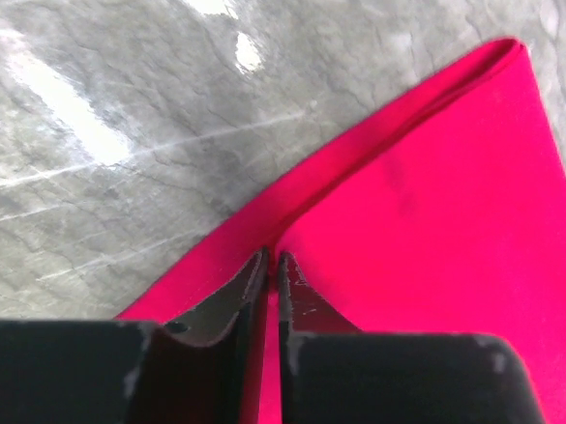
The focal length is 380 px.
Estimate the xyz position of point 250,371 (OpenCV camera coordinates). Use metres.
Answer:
(-0.008, 0.039, 0.093)

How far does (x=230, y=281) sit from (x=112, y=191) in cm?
6.1

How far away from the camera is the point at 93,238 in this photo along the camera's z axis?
142 millimetres

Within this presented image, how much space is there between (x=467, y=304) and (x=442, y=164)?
0.079 meters

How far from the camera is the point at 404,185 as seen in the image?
0.514 ft

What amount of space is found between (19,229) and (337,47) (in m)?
0.130

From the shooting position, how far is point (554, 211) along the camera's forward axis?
0.178 meters

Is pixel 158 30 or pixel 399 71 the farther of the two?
pixel 399 71

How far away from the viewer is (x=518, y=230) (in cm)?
17.7

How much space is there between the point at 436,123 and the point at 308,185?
5.7 centimetres

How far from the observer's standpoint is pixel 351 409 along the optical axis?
29 mm

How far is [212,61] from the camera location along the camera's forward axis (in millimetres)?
128

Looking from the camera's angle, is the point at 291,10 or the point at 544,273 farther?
the point at 544,273

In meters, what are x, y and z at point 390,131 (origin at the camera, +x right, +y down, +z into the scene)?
(0.042, -0.032, 0.149)

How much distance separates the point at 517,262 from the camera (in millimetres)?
185

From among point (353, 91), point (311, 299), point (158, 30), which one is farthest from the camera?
point (353, 91)

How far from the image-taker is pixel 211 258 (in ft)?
0.499

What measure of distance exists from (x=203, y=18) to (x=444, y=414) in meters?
0.128

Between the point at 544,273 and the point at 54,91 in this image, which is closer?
the point at 54,91

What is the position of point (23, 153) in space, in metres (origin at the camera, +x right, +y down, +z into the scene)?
(-0.086, -0.020, 0.126)

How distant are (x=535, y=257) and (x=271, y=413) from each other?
0.154 metres

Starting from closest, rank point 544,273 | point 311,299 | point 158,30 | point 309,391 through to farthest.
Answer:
1. point 309,391
2. point 311,299
3. point 158,30
4. point 544,273

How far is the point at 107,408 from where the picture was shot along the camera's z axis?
0.030 m
